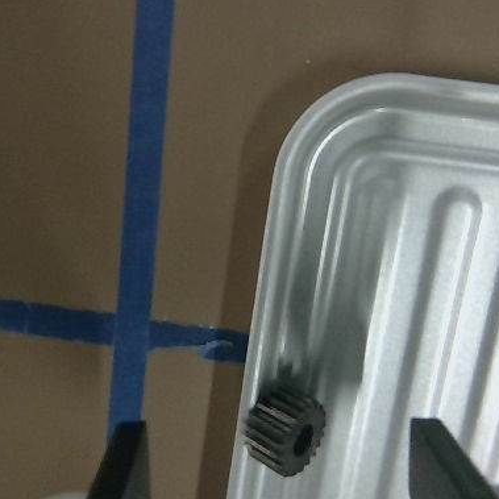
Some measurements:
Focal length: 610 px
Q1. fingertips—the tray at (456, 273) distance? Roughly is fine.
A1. 3 inches

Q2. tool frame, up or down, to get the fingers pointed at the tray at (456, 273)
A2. up

